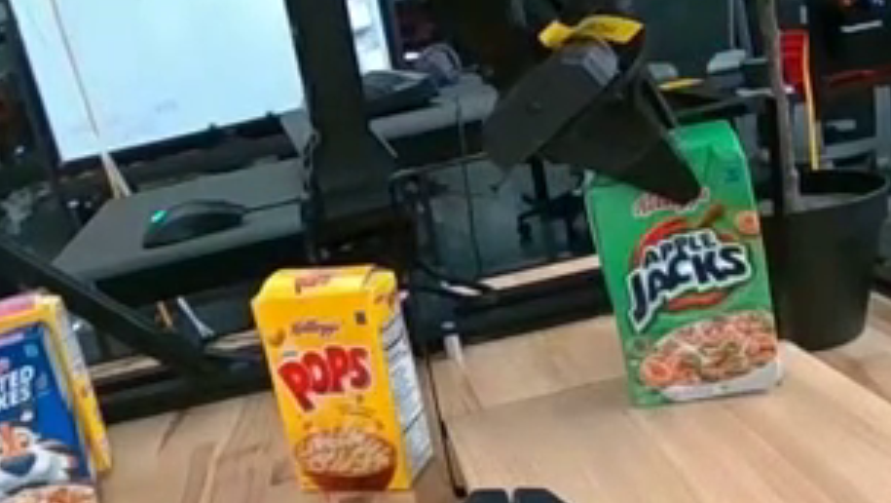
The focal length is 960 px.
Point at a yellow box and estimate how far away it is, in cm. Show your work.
Location: (343, 372)
Edges: (318, 271), (369, 490)
Apparent size = √((369 - 318)² + (490 - 271)²) = 225 px
Physical size ≈ 13.1 cm
Depth = focal length · physical size / apparent size = 960 · 13.1 / 225 = 55.9 cm
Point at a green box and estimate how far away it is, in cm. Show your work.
Location: (682, 250)
Edges: (608, 285), (764, 249)
Apparent size = √((764 - 608)² + (285 - 249)²) = 160 px
Physical size ≈ 7.6 cm
Depth = focal length · physical size / apparent size = 960 · 7.6 / 160 = 45.6 cm
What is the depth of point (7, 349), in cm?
56.6
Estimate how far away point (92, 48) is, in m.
3.411
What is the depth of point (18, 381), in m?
0.571
